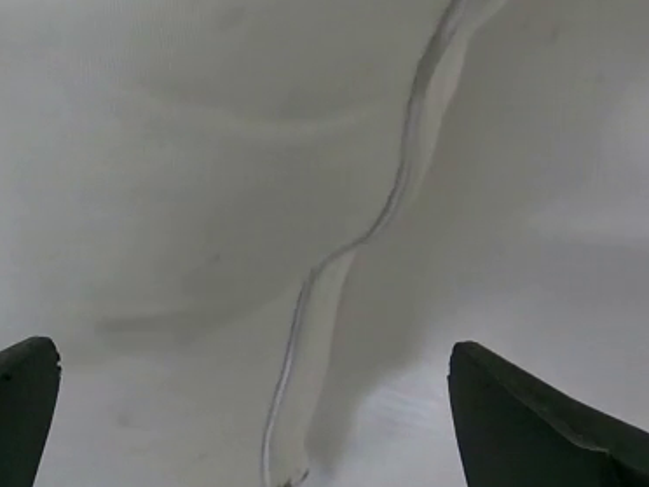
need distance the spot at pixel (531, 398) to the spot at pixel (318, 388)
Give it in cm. about 22.0 centimetres
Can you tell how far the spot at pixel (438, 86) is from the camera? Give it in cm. about 27.3 centimetres
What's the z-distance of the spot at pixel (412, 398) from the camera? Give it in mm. about 306 millimetres
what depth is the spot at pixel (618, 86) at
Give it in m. about 0.251 metres
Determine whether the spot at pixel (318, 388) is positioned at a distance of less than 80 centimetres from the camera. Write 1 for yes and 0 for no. 1
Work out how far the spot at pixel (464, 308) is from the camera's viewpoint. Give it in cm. about 28.9 centimetres
